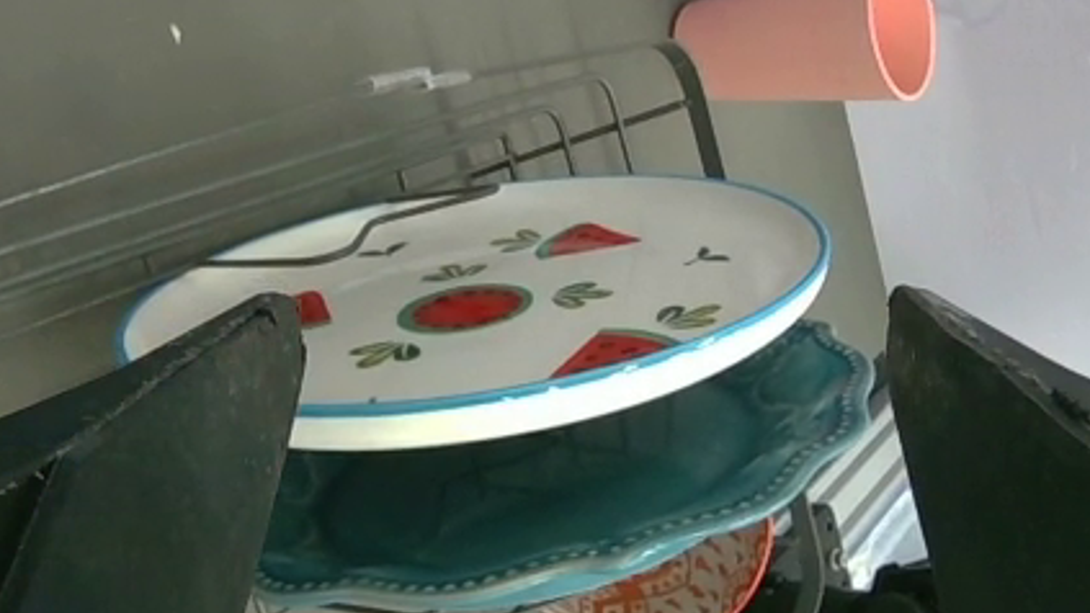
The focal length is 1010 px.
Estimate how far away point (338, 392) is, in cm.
23.5
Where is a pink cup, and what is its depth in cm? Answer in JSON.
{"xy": [831, 29], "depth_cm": 51.3}
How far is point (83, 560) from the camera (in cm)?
8.7
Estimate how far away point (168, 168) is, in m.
0.348
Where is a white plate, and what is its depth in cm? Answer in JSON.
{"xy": [514, 310], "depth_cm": 29.4}
